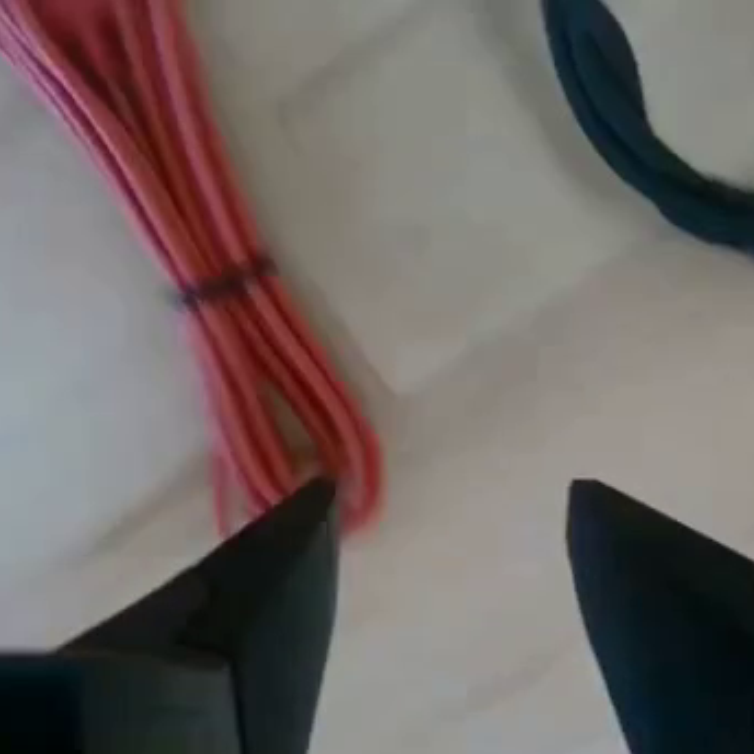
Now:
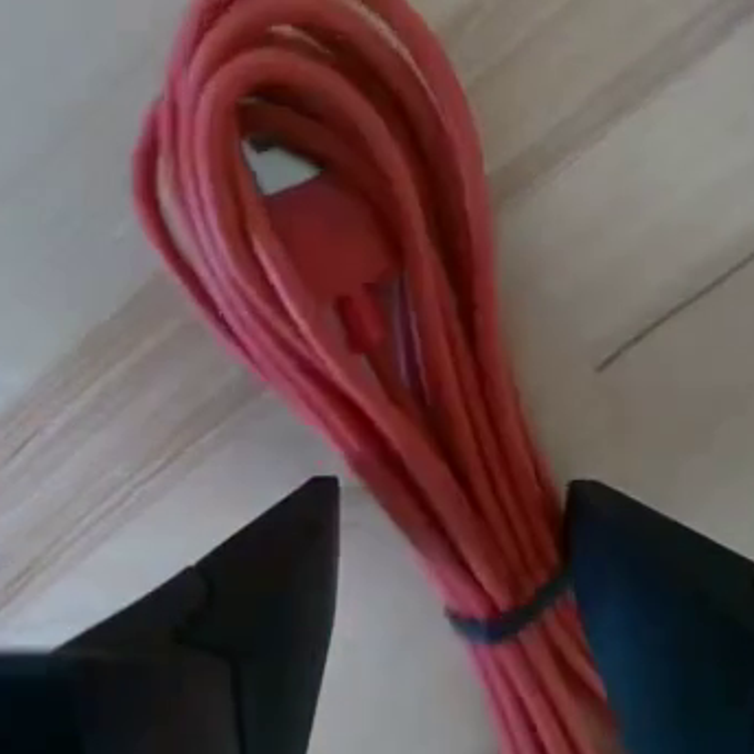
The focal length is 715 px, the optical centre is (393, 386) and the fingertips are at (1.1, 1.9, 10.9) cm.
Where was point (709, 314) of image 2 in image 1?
[358, 91]
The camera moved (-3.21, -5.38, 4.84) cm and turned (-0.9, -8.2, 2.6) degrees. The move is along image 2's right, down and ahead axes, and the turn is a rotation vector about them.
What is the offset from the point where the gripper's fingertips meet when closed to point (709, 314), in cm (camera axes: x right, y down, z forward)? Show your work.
Same point in image 1: (358, 91)
Lens distortion: small
Without the rotation = (358, 91) rotated by (0.9, 8.2, -2.6) degrees = (447, 77)
Shift in x = 447 - 709 = -262 px
Pixels from centre = 447 - 393 = 54 px
Depth = (focal length × move right - pixels from centre × move ahead) / shift = (715 × (-3.21) - 54 × 4.84) / (-262) = (-2295.15 - 261.36) / (-262) = -2556.51 / (-262) = 9.8 cm
Right of the camera = (x - centre x) × depth / focal length = (709 - 393) × 9.8 / 715 = 4.3 cm
Down from the camera = (y - centre y) × depth / focal length = (314 - 386) × 9.8 / 715 = -1.0 cm
From the fingertips = (right, down, depth) - fingertips = (4.3, -1.0, 9.8) - (1.1, 1.9, 10.9) = (3.2, -2.9, -1.1) cm
Between the fingers? no
